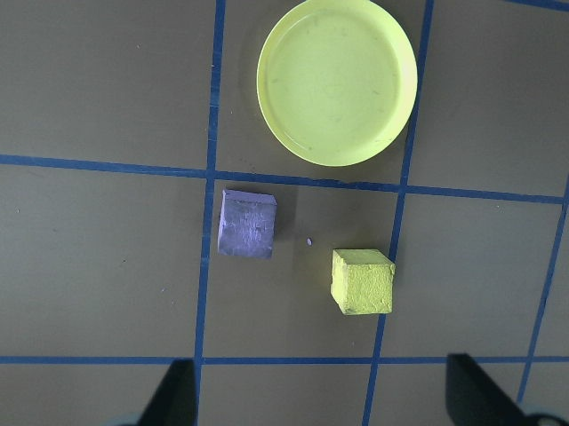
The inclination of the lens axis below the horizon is 75 deg.
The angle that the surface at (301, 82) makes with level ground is 1 deg.
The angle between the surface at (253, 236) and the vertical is 89 deg.
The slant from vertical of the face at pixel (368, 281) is 89 deg.
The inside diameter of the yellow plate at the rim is 17 cm.
